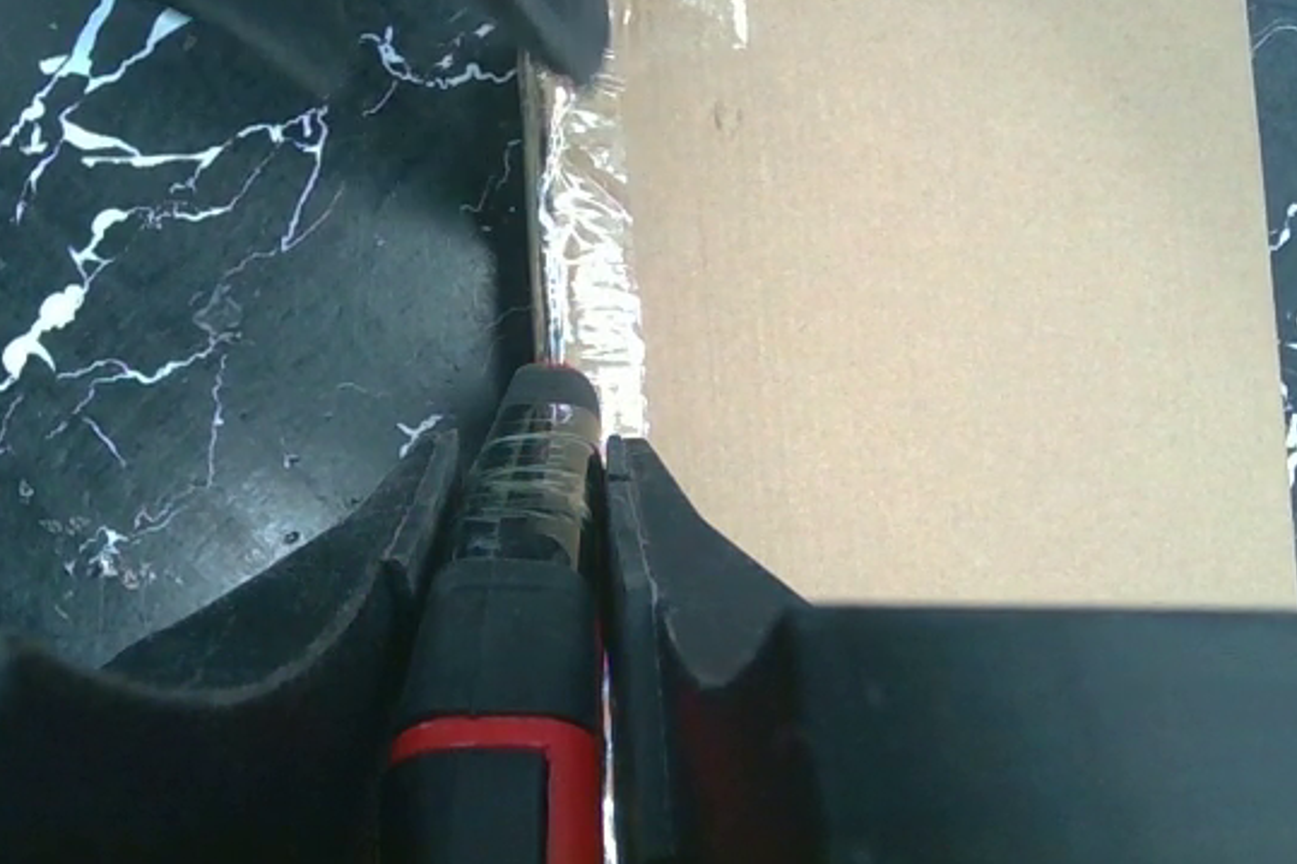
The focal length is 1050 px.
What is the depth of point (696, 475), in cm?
23.6
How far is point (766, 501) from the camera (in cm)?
23.9
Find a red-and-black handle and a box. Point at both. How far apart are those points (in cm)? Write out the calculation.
Red-and-black handle: pixel (489, 824), depth ≈ 8.4 cm
Box: pixel (905, 277), depth ≈ 24.6 cm
Difference in the image plane ≈ 9.9 cm
Depth difference = 24.6 - 8.4 = 16.2 cm
Straight-line distance = sqrt(difference in the image plane^2 + depth difference^2) = sqrt(9.9^2 + 16.2^2) = 19.0 cm
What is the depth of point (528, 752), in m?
0.09
